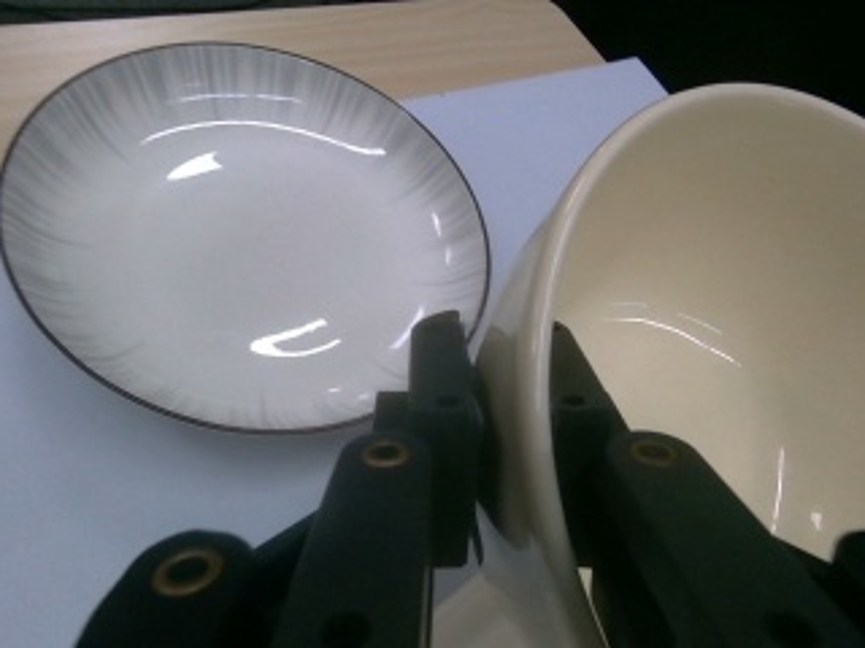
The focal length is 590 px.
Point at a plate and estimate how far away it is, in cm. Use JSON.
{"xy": [241, 228], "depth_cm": 24.7}
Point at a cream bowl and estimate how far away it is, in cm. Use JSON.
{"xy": [760, 263], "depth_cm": 12.6}
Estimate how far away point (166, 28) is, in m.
0.318
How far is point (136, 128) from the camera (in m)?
0.240
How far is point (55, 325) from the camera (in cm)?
17.9
